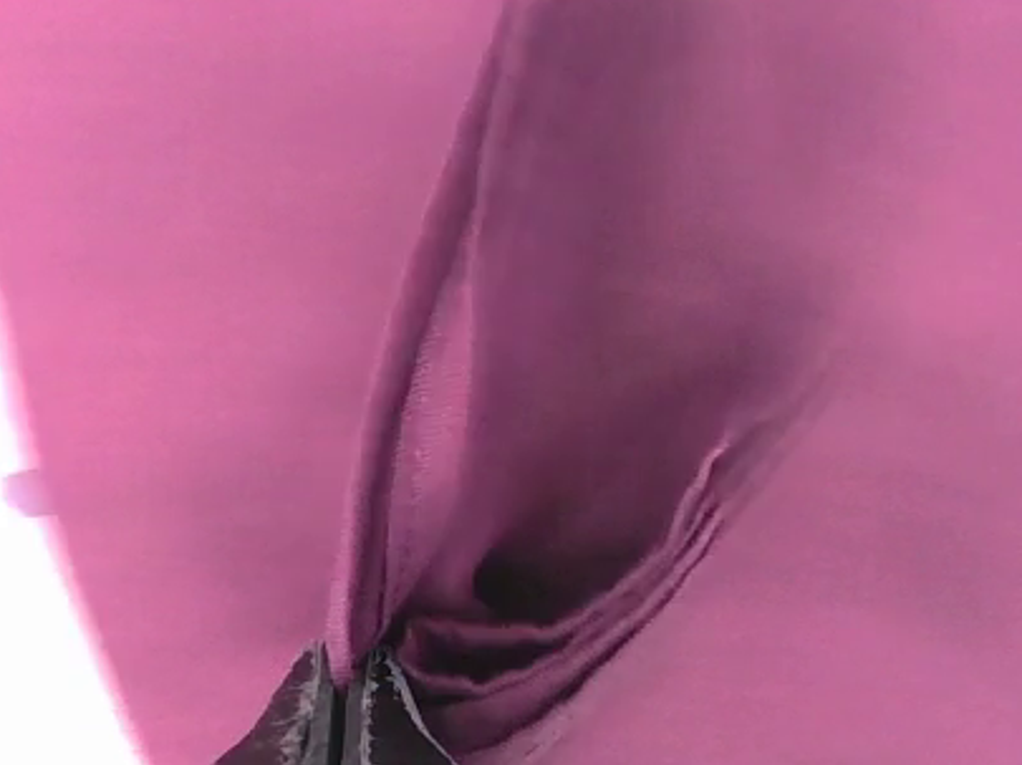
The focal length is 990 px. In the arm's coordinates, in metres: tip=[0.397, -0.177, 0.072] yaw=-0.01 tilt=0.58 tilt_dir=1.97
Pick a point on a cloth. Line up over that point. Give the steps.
Cloth: at (417, 642)
Where the gripper would land: (386, 605)
Gap right in the image ~ 0.006 m
Gap up in the image ~ -0.005 m
Image right, in the arm's axes = (cos(yaw), sin(yaw)) = (cos(-0.01), sin(-0.01)) = (1.000, -0.010)
Image up, in the arm's axes = (-sin(yaw), cos(yaw)) = (0.010, 1.000)
Move = gap right * image right + gap up * image up = 0.006 * (1.000, -0.010) + (-0.005) * (0.010, 1.000) = (0.006, -0.005) m
Target = tip + move = (0.397, -0.177) + (0.006, -0.005) = (0.403, -0.182) m
Distance to move = sqrt(0.006**2 + (-0.005)**2) = 0.008 m
Lined up already (within 0.02 m)? 0.008 < 0.02, so yes
